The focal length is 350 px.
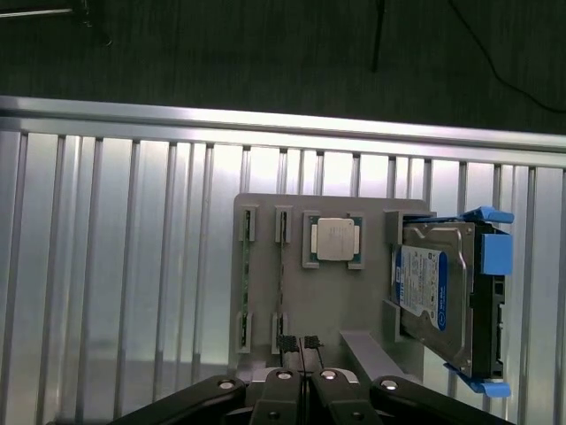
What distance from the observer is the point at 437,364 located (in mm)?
375

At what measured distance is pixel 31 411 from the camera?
0.359 m

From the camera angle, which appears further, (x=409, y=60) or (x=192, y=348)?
(x=409, y=60)

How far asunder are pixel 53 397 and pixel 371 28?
4.543ft

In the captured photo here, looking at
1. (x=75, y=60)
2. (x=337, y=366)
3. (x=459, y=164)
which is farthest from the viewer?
(x=75, y=60)

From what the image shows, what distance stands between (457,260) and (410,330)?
0.102 metres

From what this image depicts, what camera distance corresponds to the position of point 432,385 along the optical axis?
37.5 centimetres

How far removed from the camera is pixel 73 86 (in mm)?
1202

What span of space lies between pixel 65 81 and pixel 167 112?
3.622ft

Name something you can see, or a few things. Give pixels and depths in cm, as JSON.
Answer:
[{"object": "ram", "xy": [280, 284], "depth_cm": 36.1}, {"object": "hard drive", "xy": [443, 291], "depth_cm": 25.6}, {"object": "square silver processor chip", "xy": [333, 238], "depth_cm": 35.5}]

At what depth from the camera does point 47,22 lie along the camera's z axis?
121.1 centimetres

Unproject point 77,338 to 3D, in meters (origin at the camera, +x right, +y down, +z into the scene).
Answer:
(-0.216, 0.129, 0.363)

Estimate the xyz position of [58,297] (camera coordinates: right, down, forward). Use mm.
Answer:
(-236, 85, 364)

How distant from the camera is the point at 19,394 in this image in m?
0.359

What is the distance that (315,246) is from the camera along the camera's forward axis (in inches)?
14.01

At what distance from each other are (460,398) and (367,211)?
23.0 centimetres

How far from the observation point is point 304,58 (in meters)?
1.247

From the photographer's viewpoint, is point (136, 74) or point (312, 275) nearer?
point (312, 275)
